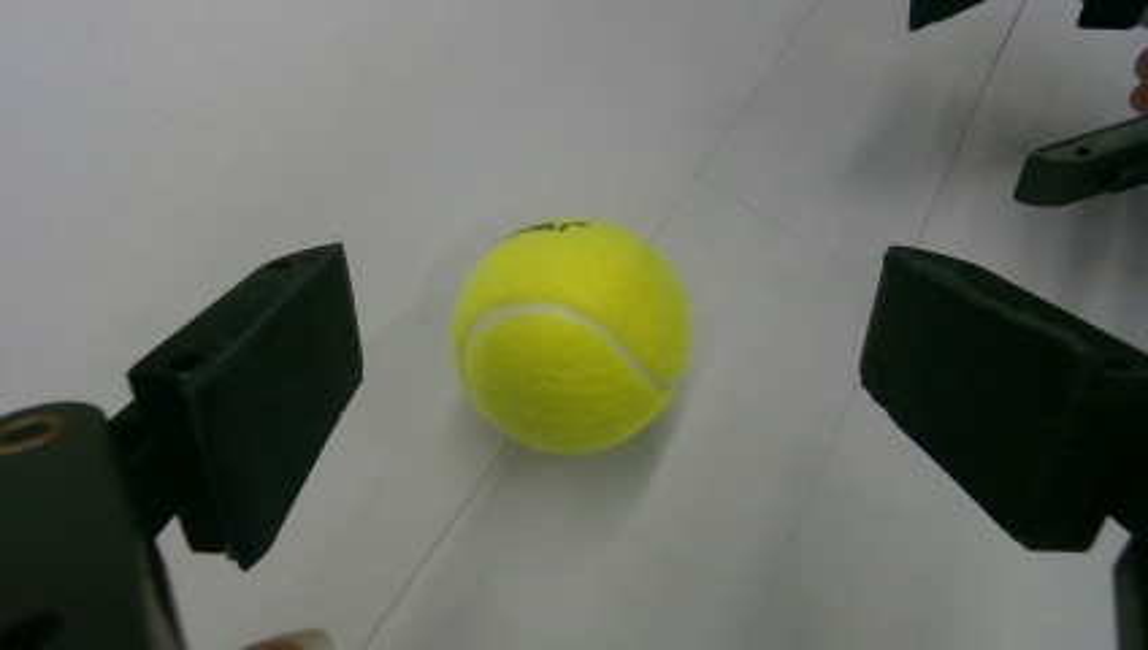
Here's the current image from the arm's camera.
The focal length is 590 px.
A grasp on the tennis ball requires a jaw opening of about 6.2 centimeters.
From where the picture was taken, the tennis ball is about 14.1 centimeters away.
